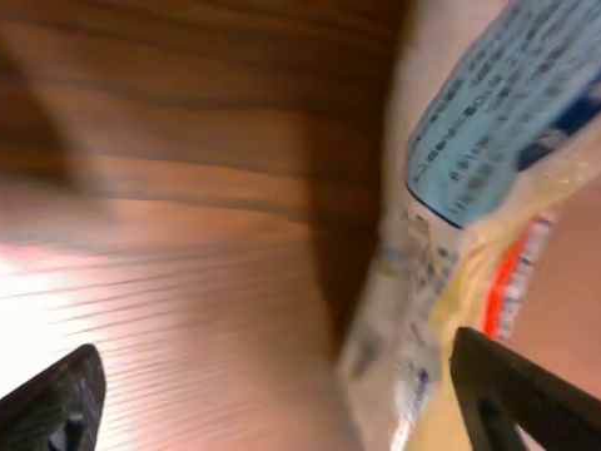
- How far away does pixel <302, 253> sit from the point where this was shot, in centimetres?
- 17.8 centimetres
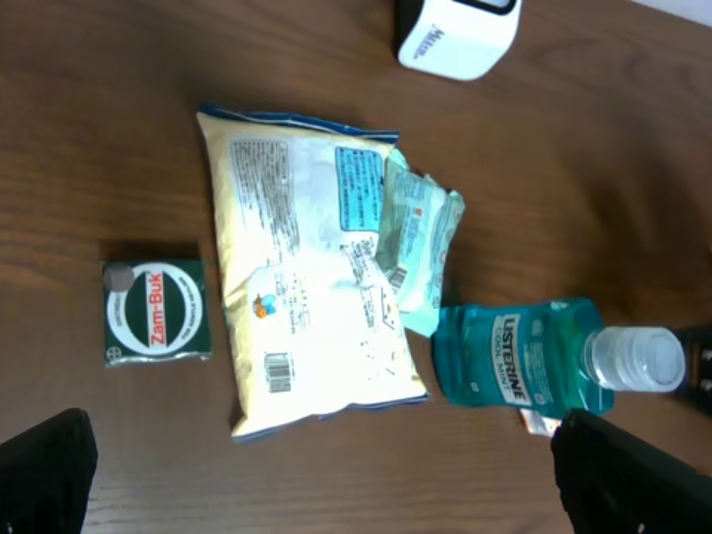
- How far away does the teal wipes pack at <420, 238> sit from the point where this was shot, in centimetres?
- 36.0 centimetres
